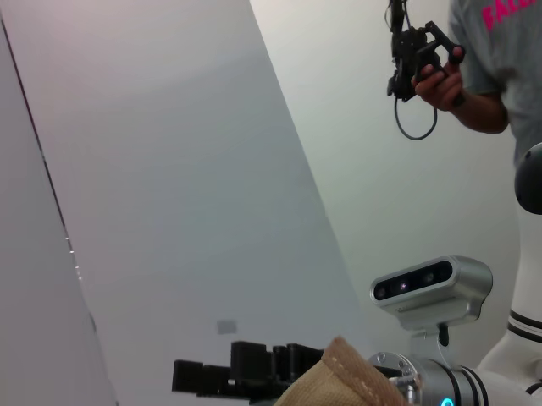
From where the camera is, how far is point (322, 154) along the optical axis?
2133mm

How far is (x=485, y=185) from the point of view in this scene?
6.740ft

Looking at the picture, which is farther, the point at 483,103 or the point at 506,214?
the point at 506,214

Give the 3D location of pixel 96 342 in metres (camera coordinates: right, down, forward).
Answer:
(-0.263, 0.214, 0.811)

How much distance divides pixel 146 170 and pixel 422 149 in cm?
150.7

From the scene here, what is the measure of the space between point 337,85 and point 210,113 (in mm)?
1405

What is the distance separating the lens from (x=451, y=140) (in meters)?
2.074

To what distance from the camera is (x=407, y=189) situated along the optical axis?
2.081 metres

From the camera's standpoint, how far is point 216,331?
0.800 m

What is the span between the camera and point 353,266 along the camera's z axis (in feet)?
6.911

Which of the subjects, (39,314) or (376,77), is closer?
(39,314)

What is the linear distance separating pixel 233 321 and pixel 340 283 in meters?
0.175

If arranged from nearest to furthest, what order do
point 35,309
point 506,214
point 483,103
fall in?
point 35,309 < point 483,103 < point 506,214

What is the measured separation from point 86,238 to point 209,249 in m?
0.199

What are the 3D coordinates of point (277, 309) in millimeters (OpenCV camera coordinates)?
(18, 160, 797)

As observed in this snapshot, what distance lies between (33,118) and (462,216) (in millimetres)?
1679

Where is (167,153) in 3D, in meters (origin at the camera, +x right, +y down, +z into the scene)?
(-0.158, -0.084, 0.831)

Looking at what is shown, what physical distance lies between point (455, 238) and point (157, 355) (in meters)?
1.557

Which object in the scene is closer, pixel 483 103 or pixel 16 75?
pixel 16 75

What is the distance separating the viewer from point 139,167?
83.3cm

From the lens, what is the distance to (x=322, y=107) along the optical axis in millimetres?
2140

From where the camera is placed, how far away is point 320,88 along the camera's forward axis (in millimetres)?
2144

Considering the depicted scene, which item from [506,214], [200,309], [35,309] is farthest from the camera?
[506,214]
